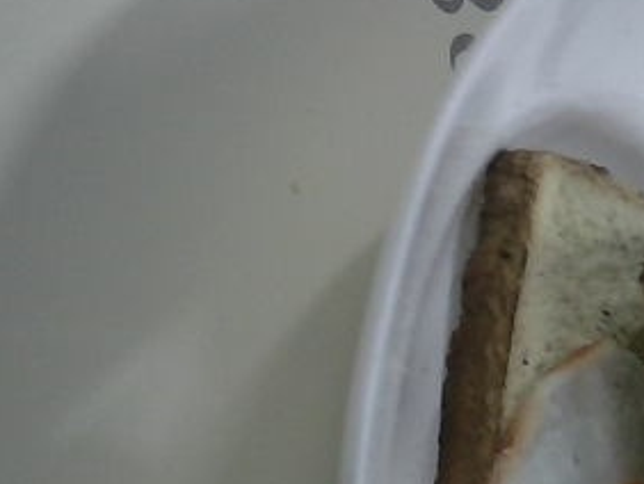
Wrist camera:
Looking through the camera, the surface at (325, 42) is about 8.1 inches away.
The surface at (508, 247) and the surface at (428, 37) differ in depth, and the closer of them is the surface at (508, 247).
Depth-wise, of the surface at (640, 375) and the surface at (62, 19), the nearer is the surface at (62, 19).
